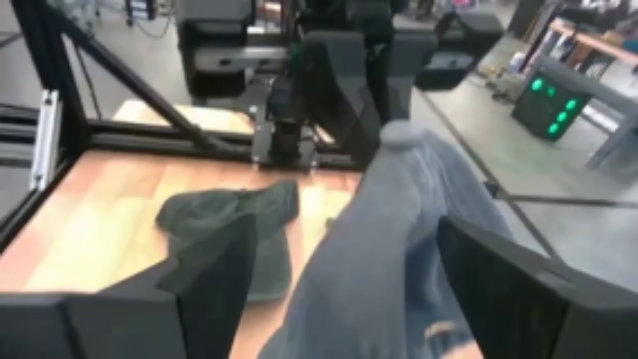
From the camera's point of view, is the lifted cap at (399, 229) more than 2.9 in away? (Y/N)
Y.
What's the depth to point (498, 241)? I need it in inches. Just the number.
3.2
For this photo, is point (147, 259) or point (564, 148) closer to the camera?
point (147, 259)
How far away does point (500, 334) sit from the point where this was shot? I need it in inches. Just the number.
3.0
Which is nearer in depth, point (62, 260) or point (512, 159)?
point (62, 260)
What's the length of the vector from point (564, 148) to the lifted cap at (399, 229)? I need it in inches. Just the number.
143.9
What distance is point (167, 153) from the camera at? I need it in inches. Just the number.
22.9
